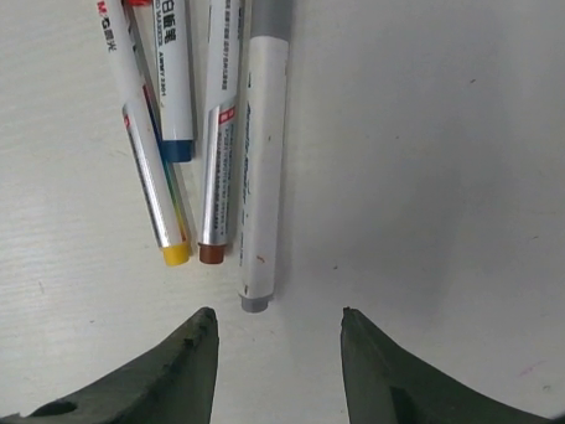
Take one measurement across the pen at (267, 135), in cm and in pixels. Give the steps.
Real size ~ 1.2 cm
Endpoints: (246, 134), (282, 137)
Apparent size = sqrt((282 - 246)**2 + (137 - 134)**2) = 36 px
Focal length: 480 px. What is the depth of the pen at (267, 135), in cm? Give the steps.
Distance = focal length * real size / apparent size = 480 * 1.2 / 36 = 16.0 cm
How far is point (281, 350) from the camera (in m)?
0.19
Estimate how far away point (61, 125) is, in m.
0.18
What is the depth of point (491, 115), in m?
0.15
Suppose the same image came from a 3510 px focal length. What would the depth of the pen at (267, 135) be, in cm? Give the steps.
Distance = focal length * real size / apparent size = 3510 * 1.2 / 36 = 117.0 cm
